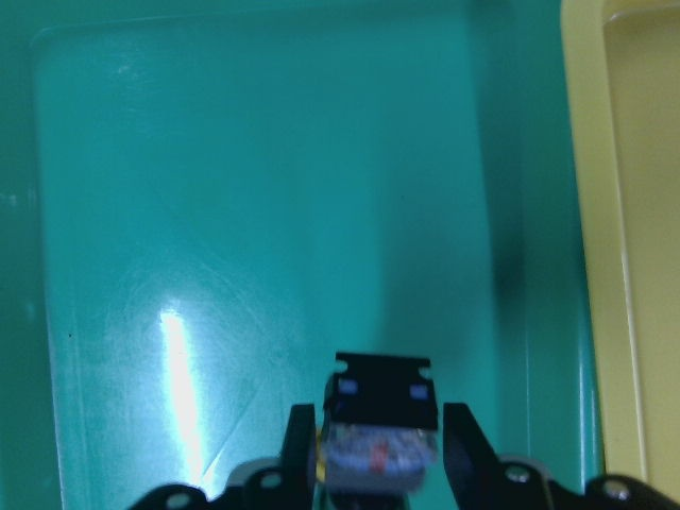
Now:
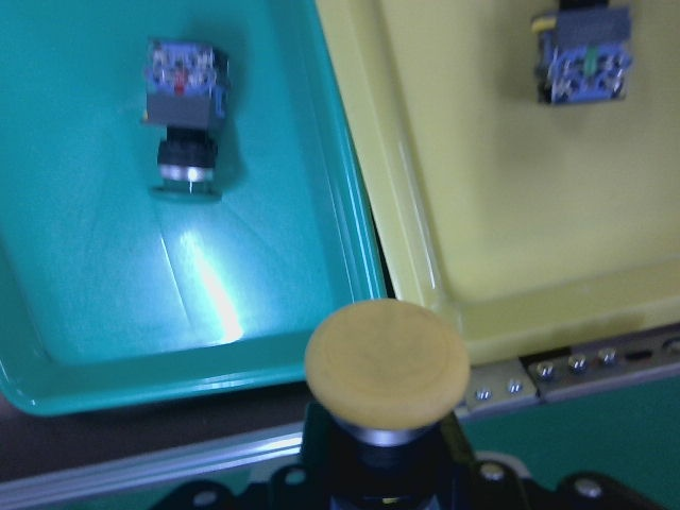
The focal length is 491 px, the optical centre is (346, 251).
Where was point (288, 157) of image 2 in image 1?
hidden
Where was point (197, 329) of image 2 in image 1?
out of view
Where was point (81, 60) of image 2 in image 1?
[239, 281]
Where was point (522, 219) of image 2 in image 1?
out of view
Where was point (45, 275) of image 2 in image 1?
out of view
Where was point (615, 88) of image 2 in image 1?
out of view
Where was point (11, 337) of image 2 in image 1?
out of view
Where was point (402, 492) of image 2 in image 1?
moved
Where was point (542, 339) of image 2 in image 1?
out of view
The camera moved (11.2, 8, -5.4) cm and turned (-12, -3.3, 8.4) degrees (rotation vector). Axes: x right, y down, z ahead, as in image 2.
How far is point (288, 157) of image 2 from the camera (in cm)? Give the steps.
Match in image 1: hidden, so can't triangulate
Depth ≈ 27.5 cm
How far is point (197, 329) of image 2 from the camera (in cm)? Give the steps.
Match in image 1: out of view, so can't triangulate
Depth ≈ 30.9 cm
